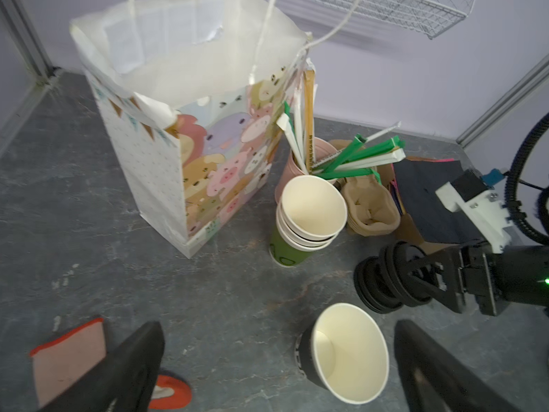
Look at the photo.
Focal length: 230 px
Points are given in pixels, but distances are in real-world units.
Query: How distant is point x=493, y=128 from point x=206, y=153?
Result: Estimated: 35.8 in.
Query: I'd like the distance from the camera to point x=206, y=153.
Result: Estimated at 8.2 in.
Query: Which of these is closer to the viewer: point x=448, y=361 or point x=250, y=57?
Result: Point x=448, y=361, I think.
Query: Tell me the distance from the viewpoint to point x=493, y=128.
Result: Somewhere near 28.4 in.
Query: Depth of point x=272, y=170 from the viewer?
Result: It's roughly 20.0 in from the lens.
